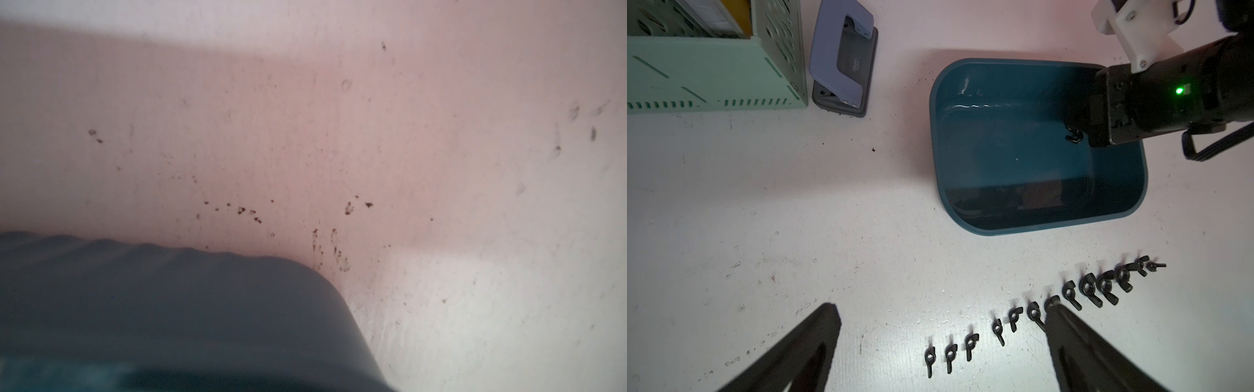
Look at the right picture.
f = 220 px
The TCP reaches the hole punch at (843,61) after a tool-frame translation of 4 inches left, 4 inches up and 8 inches forward.
